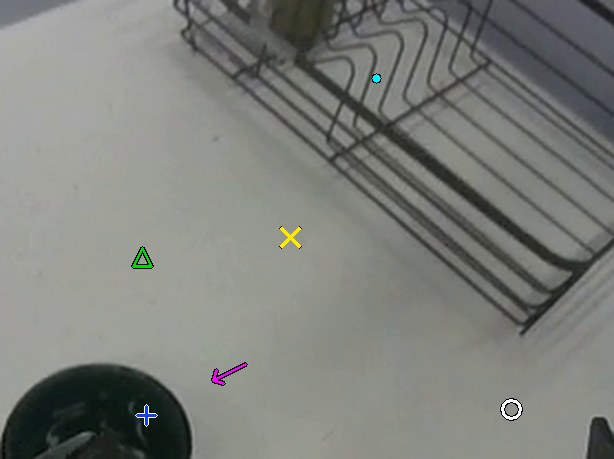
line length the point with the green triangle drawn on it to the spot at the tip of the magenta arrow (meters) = 0.11
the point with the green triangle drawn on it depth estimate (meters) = 0.60
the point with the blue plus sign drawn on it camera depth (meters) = 0.46
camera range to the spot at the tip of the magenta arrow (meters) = 0.55
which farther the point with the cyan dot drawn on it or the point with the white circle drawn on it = point with the cyan dot drawn on it
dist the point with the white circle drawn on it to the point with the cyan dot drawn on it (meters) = 0.32
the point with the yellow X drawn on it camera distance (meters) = 0.64
